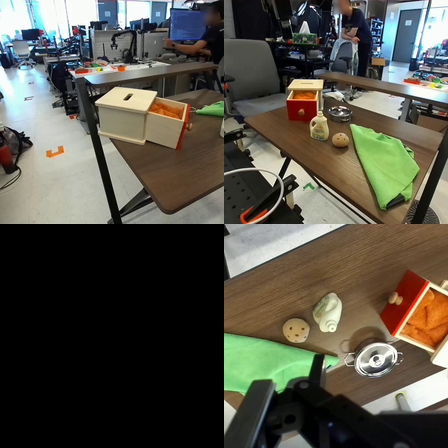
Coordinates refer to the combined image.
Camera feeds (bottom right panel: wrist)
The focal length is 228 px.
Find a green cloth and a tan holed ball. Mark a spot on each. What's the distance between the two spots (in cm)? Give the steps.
Green cloth: pixel (244, 357), depth ≈ 47.3 cm
Tan holed ball: pixel (296, 330), depth ≈ 44.0 cm
Gap in the image plane ≈ 12.8 cm
Depth gap = 47.3 - 44.0 = 3.3 cm
Straight-line distance = sqrt(gap in the image plane^2 + depth gap^2) = sqrt(12.8^2 + 3.3^2) = 13.2 cm
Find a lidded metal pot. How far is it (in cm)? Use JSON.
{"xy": [376, 360], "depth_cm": 52.1}
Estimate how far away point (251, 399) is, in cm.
9.9
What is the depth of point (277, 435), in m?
0.108
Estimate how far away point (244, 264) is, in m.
1.053
